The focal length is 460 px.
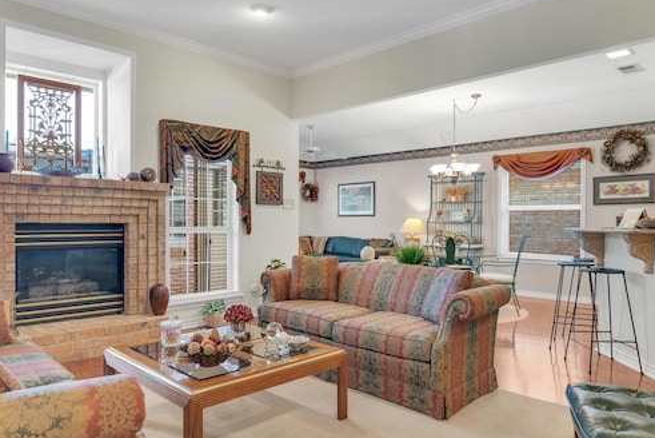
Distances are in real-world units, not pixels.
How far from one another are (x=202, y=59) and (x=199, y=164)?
1.17m

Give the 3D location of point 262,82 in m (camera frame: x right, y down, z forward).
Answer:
(-0.81, -1.69, 5.70)

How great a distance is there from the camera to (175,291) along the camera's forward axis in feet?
16.5

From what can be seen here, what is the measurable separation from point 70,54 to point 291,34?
217 centimetres

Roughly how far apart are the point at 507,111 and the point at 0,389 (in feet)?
24.0

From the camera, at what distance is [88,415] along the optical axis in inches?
51.5

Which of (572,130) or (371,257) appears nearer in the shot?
(371,257)

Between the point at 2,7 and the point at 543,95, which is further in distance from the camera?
the point at 543,95

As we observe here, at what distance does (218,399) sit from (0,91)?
3.37 metres

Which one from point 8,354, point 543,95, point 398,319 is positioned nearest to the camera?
point 8,354

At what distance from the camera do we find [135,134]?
15.0 feet

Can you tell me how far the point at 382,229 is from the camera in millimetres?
9612

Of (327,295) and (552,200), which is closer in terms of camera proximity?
(327,295)

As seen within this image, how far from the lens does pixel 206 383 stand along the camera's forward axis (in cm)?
223

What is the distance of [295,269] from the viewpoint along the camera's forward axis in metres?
4.19

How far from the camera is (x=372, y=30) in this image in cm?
465

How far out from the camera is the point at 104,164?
4.82 m

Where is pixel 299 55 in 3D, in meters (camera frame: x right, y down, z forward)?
(-0.33, -1.90, 5.39)

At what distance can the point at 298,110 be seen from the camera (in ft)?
19.6

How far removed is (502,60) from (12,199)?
4.33 meters

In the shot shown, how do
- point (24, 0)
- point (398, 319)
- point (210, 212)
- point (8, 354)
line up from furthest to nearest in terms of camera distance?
point (210, 212) → point (24, 0) → point (398, 319) → point (8, 354)

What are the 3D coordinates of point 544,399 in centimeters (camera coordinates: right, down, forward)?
(146, 121, 313)

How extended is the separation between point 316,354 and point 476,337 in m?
1.13
